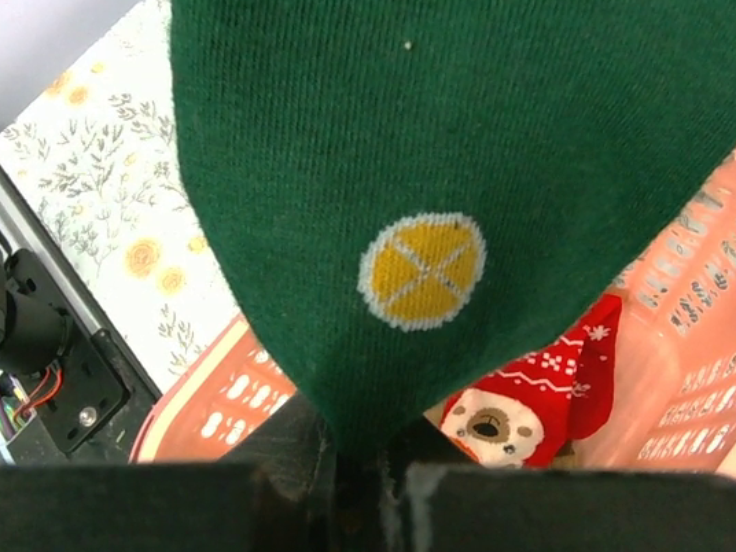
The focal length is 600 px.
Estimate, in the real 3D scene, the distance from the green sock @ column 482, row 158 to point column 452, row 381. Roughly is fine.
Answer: 3 centimetres
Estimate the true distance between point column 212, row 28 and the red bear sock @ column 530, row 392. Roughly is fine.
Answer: 32 centimetres
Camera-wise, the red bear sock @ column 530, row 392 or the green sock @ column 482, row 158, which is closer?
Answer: the green sock
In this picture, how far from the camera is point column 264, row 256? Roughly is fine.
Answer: 8 centimetres
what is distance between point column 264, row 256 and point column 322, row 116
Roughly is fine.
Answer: 2 centimetres
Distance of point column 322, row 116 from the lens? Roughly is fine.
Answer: 7 centimetres
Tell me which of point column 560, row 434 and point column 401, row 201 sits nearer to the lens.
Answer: point column 401, row 201
